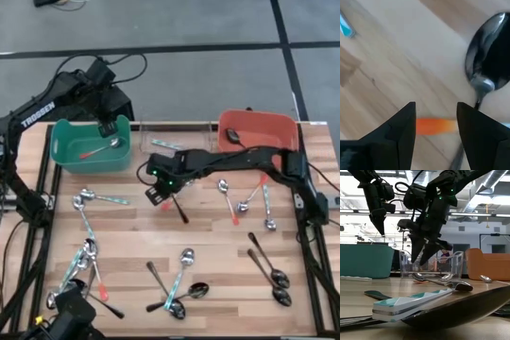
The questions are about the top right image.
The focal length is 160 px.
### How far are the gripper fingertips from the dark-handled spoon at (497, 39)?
7.0 cm

